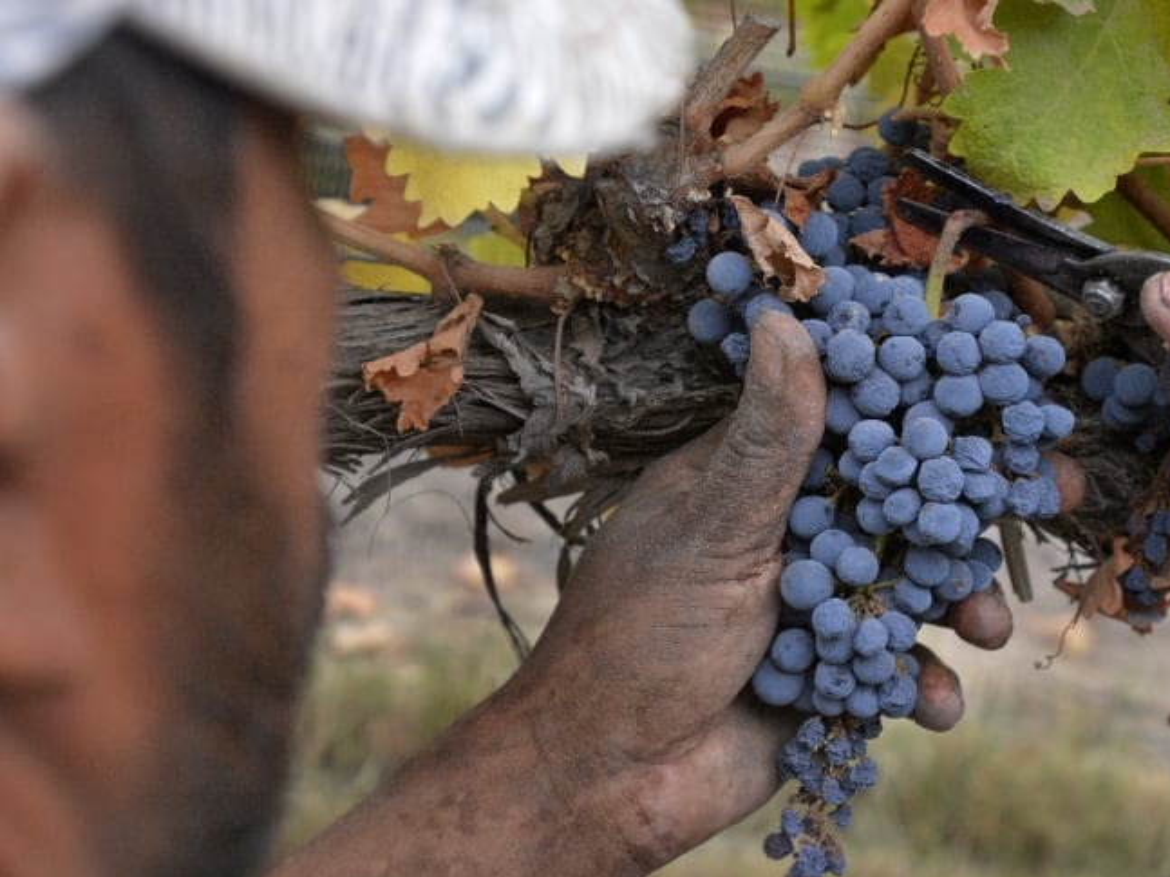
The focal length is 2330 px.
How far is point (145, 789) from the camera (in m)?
0.408
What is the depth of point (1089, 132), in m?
0.635
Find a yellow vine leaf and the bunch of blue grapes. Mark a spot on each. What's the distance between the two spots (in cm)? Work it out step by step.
Yellow vine leaf: at (463, 181), depth ≈ 64.4 cm
Bunch of blue grapes: at (883, 501), depth ≈ 60.2 cm
Gap in the image plane ≈ 14.4 cm
Depth gap = 64.4 − 60.2 = 4.2 cm
Straight-line distance = √(gap in the image plane² + depth gap²) = √(14.4² + 4.2²) = 15.0 cm
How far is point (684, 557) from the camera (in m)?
0.631
